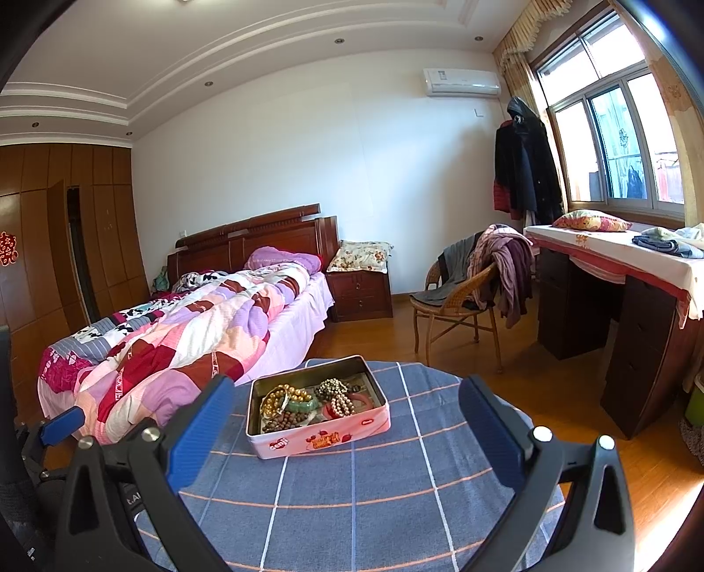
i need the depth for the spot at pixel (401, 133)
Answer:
approx. 86.0 in
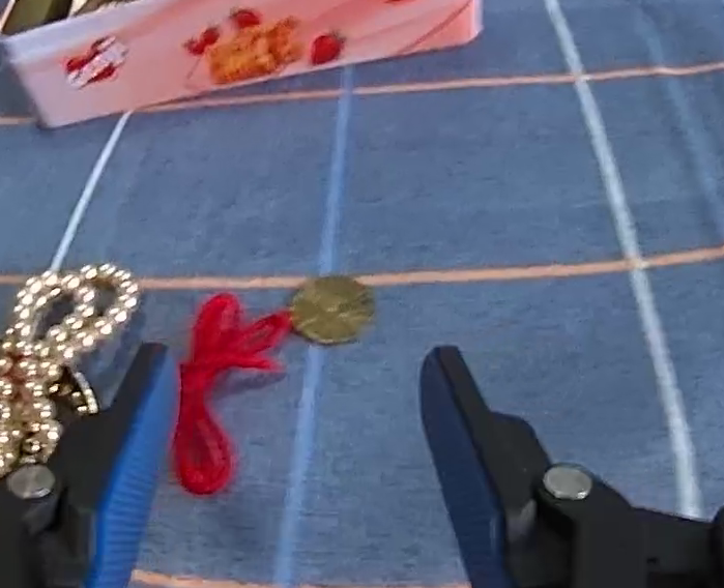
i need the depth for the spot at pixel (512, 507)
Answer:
approx. 2.8 in
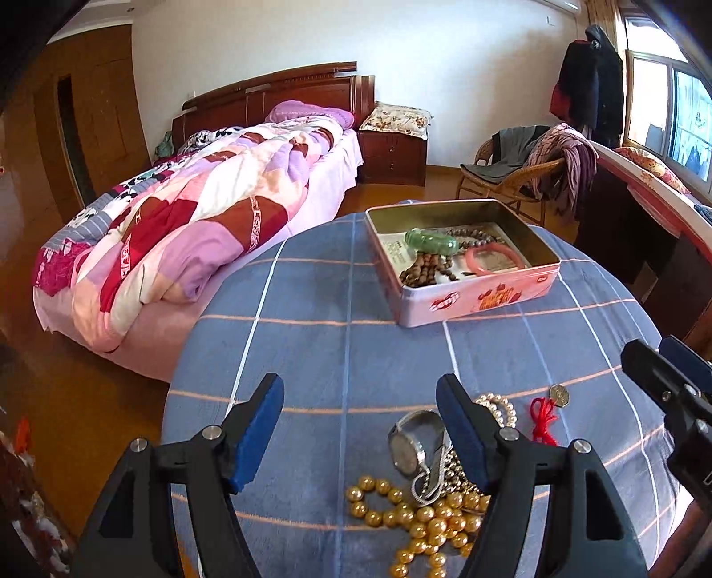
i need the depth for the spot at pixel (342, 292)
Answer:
approx. 11.3 in
